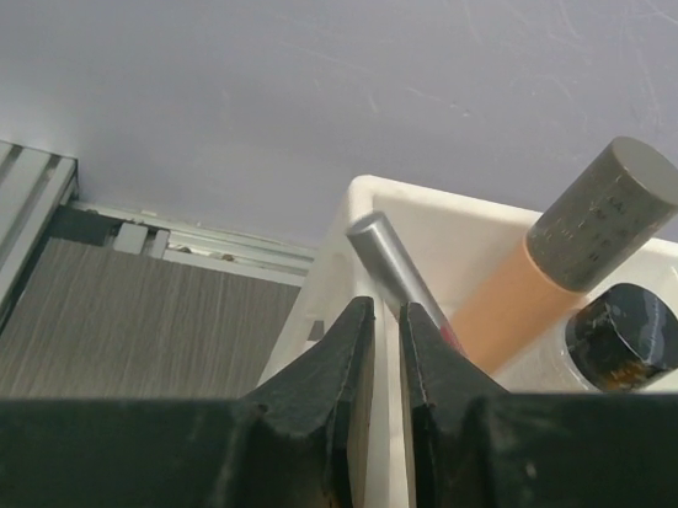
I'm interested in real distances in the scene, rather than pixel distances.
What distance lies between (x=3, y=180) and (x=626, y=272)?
1.555ft

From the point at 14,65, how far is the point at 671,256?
46.9 cm

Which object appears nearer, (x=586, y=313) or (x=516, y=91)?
(x=586, y=313)

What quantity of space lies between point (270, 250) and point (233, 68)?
0.186 meters

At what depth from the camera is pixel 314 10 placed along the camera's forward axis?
381 millimetres

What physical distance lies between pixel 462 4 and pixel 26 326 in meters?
0.384

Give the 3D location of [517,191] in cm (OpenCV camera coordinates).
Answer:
(17.4, -6.1, 50.1)

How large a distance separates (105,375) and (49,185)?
7.23 inches

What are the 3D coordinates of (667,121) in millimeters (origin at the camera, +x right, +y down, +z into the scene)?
(285, -115, 431)

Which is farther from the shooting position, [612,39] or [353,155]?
[353,155]

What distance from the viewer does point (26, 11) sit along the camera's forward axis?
395mm

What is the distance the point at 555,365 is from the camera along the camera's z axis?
162mm

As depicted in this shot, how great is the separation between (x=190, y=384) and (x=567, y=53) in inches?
14.93

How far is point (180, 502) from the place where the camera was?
0.104 ft

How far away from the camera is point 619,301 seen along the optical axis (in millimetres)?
149

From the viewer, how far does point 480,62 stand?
0.401 m

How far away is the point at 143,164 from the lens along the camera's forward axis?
19.62 inches

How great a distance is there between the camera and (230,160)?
490mm

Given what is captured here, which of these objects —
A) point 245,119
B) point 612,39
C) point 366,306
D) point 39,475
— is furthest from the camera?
point 245,119

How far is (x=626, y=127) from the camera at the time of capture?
0.437 m

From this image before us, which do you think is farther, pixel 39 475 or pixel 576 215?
pixel 576 215

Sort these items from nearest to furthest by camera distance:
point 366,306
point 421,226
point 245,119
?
point 366,306 < point 421,226 < point 245,119

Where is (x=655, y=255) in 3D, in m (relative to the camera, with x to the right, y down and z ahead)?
(0.143, 0.001, 0.226)
